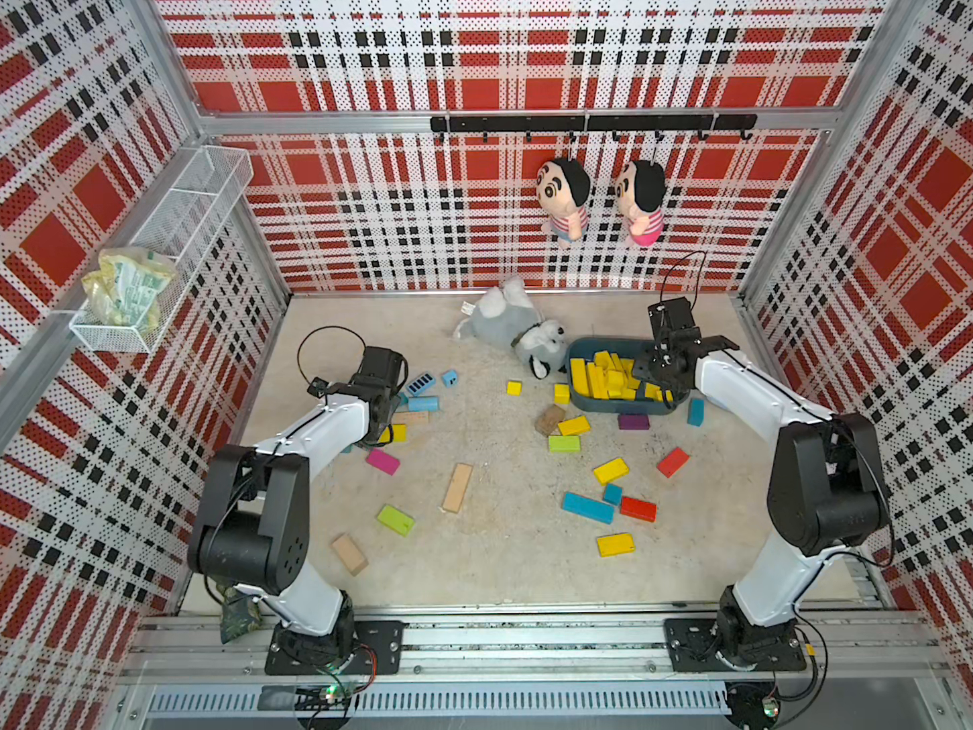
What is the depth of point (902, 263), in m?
0.809
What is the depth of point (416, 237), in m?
1.166
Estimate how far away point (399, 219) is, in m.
1.121
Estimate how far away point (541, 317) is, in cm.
107.6
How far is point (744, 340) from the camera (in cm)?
116.5
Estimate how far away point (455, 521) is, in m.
0.879
